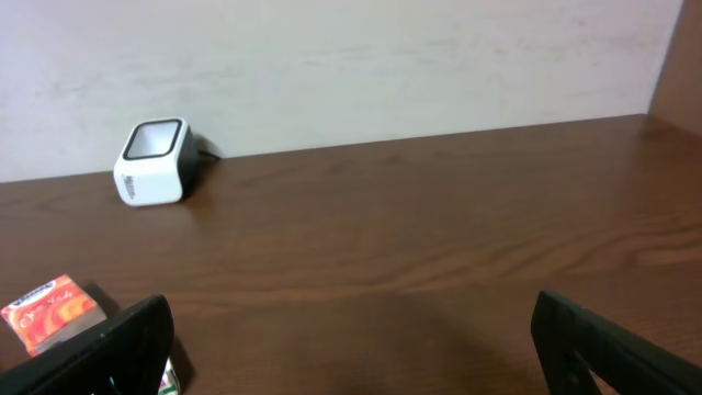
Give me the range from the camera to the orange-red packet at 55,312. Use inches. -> 11.4
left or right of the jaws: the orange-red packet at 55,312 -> left
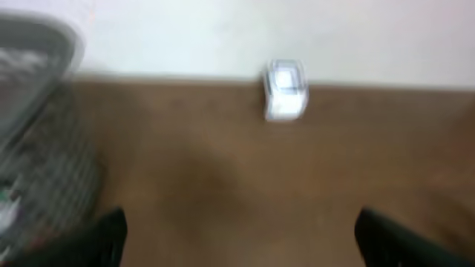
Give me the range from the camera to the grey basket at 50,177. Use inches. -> 9.8
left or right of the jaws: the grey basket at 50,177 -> left
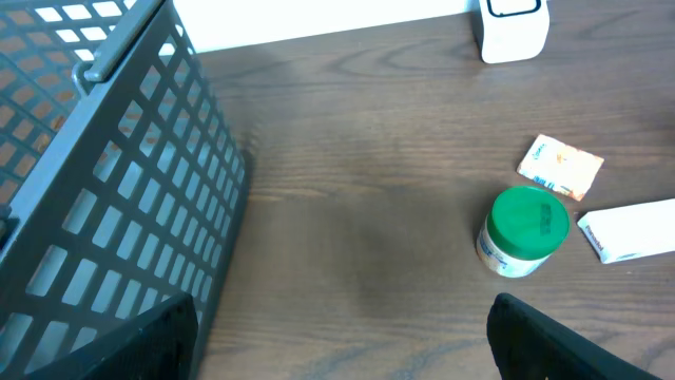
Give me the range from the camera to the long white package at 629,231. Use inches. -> 13.6
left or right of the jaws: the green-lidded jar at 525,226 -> right
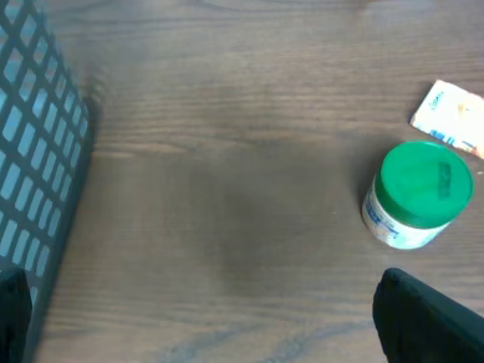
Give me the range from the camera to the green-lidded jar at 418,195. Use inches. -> 11.9
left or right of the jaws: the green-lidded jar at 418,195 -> right
